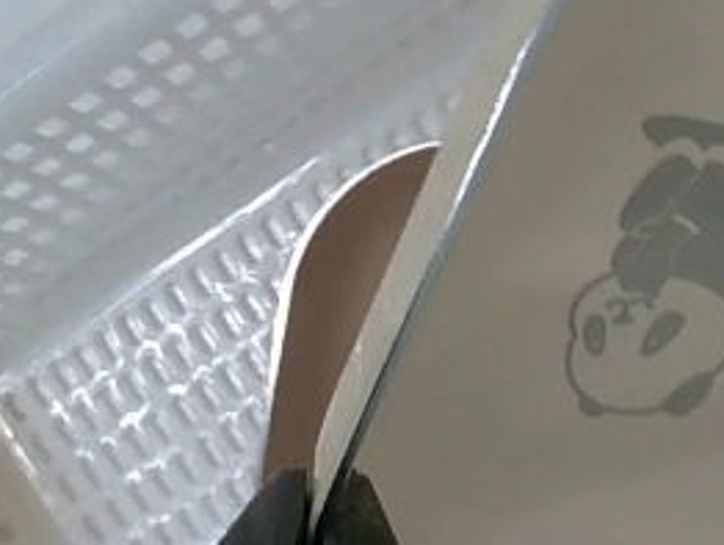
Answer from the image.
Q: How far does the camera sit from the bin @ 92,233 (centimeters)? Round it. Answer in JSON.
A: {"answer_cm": 32}
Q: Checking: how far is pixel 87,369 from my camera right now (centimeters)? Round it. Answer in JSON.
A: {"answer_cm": 35}
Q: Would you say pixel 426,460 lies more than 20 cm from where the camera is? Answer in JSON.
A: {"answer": false}
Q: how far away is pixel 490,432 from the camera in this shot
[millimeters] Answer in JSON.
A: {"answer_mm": 171}
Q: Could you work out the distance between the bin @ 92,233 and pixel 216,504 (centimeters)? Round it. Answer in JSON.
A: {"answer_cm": 10}
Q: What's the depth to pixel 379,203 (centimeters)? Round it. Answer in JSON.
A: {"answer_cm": 29}
